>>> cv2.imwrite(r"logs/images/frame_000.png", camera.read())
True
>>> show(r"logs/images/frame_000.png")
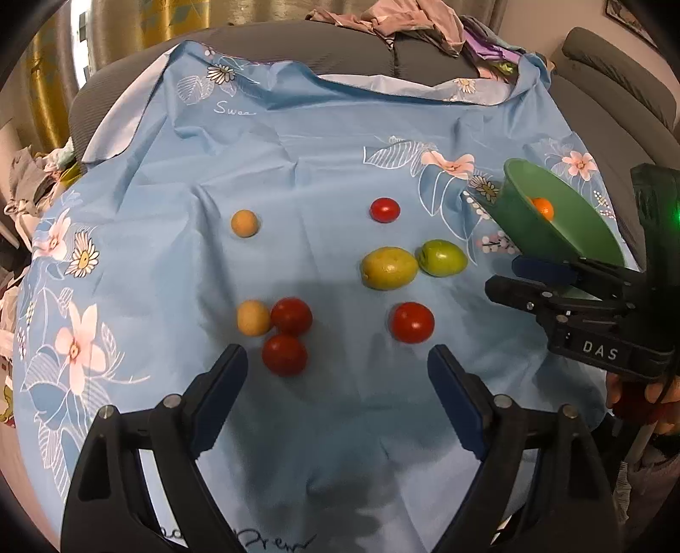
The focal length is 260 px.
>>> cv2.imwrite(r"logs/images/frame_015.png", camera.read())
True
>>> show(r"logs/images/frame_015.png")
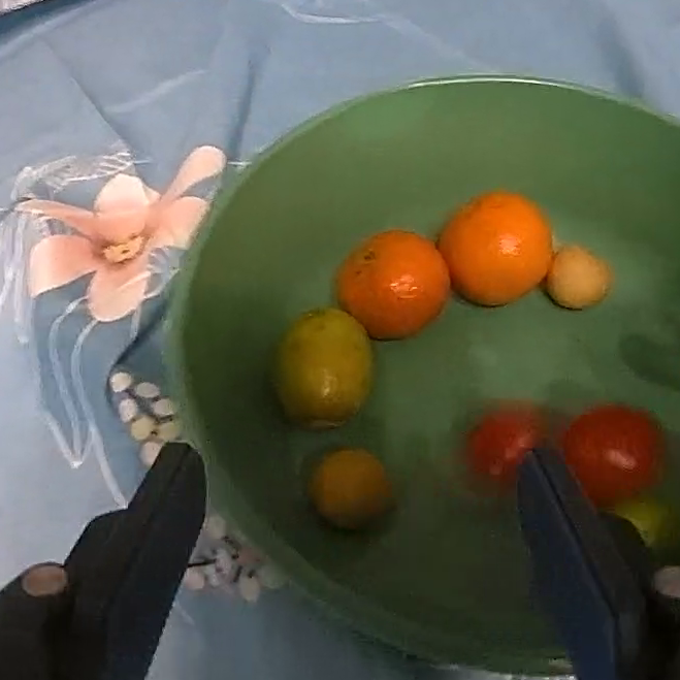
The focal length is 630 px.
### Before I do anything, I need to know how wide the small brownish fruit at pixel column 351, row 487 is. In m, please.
0.03 metres

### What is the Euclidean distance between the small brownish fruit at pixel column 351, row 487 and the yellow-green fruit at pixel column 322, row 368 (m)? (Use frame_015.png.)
0.04 metres

